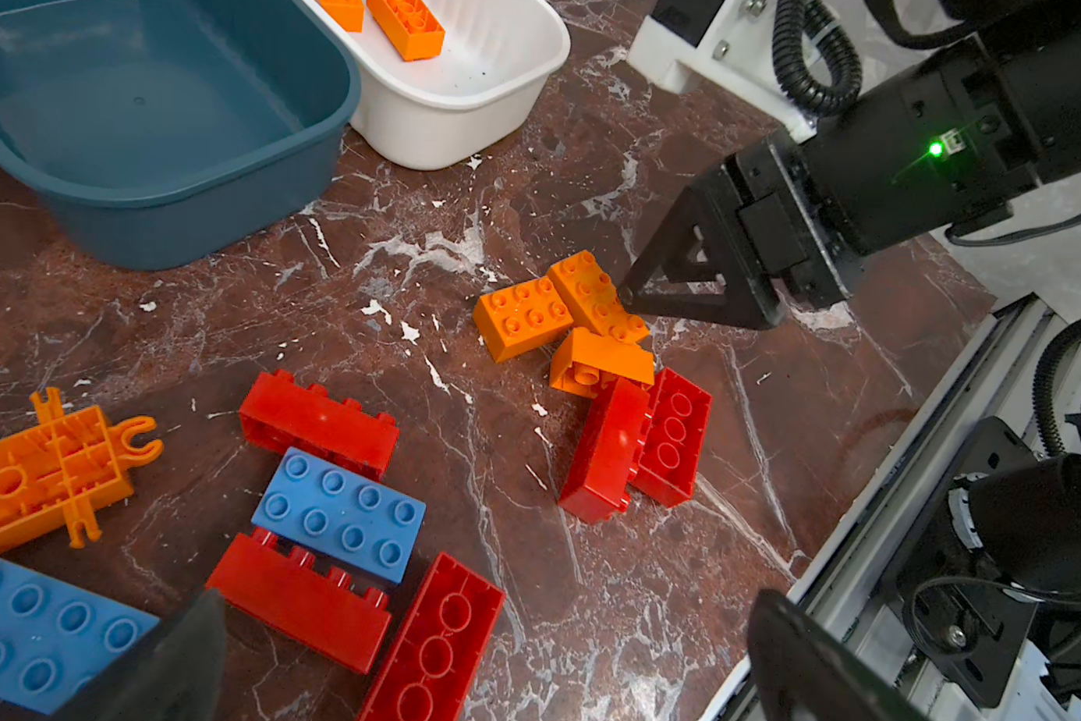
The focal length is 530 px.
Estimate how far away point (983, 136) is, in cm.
17.2
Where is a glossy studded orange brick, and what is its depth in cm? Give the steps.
Location: (520, 315)
Edge pixels: (481, 333), (562, 300)
Apparent size = √((562 − 481)² + (333 − 300)²) = 87 px
True size ≈ 5.0 cm
Distance from the camera = focal length × true size / apparent size = 530 × 5.0 / 87 = 30.5 cm
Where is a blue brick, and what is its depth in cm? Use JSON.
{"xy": [21, 637], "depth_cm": 17.1}
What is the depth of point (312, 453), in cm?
22.7
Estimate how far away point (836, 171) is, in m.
0.202
